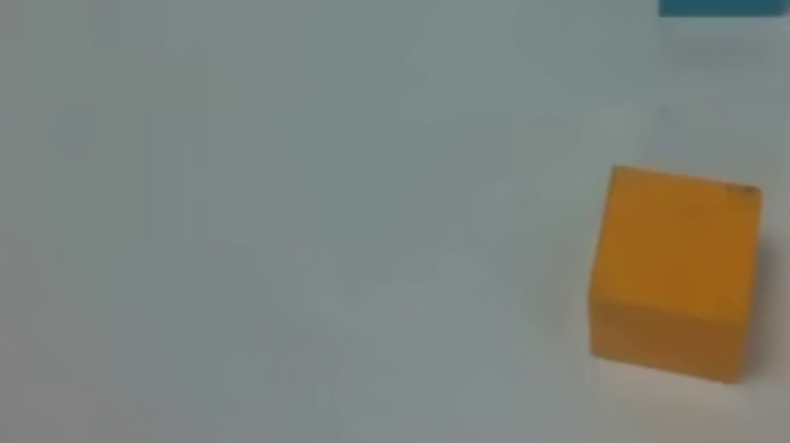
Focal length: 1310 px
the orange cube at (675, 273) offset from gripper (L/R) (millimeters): right: 77
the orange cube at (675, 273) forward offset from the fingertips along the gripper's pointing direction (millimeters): 201
